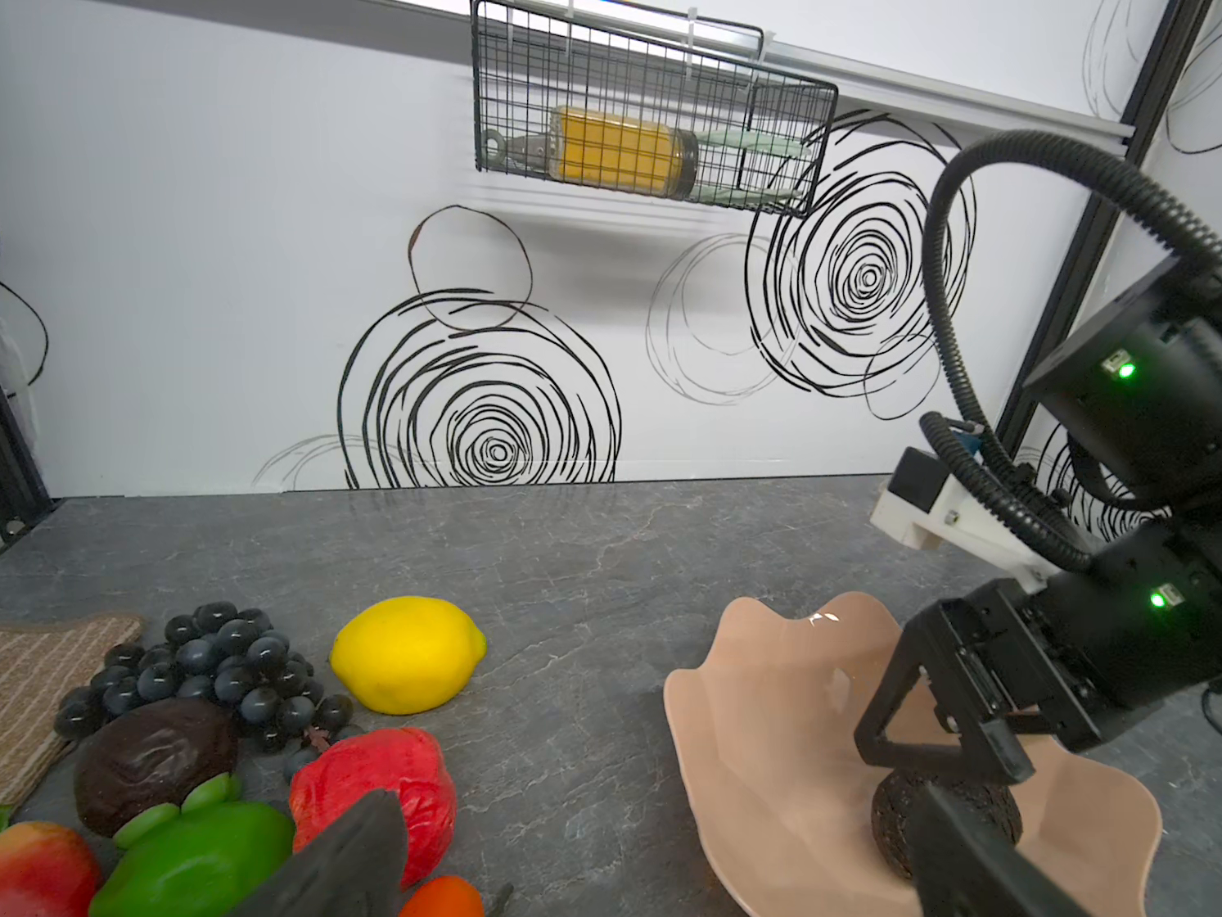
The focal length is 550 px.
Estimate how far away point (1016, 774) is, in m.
0.207
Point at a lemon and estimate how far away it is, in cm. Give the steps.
Pixel: (410, 649)
Edges: (370, 606), (447, 700)
Apparent span = sqrt((447 - 370)^2 + (700 - 606)^2) = 122 px
True span: about 7.4 cm
Depth = focal length * true span / apparent span = 550 * 7.4 / 122 = 33.4 cm
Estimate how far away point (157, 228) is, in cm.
49.1
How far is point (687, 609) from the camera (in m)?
0.478
